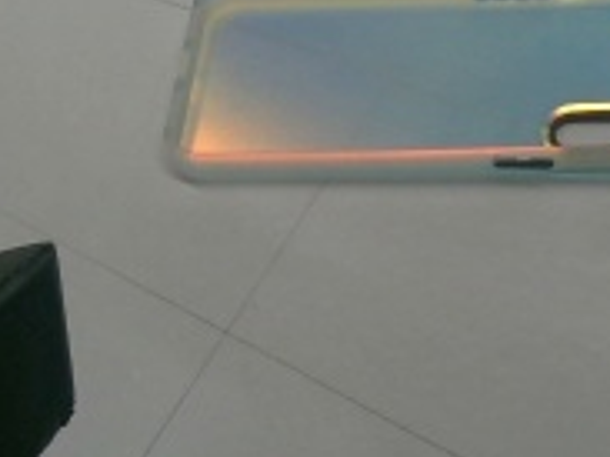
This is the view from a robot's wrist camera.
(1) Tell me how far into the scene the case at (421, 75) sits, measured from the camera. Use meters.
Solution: 0.226
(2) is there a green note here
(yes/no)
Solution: no
